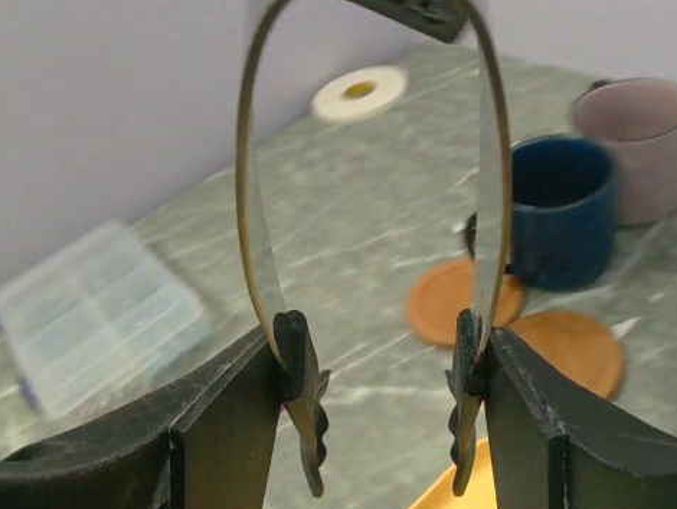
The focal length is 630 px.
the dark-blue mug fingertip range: 307 mm
